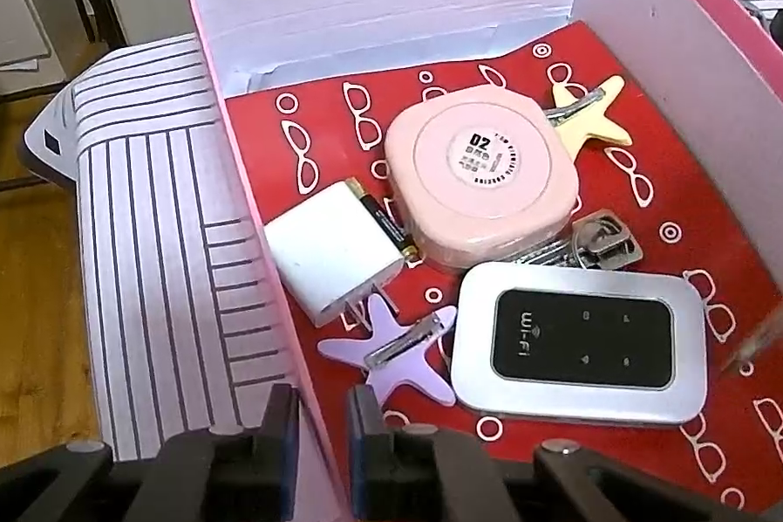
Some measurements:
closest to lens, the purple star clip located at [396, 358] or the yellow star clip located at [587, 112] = purple star clip
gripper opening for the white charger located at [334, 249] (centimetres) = 5
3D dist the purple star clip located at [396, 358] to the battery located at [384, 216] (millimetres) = 61
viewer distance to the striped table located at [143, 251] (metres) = 0.28
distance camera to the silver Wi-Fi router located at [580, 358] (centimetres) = 22
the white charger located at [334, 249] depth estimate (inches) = 10
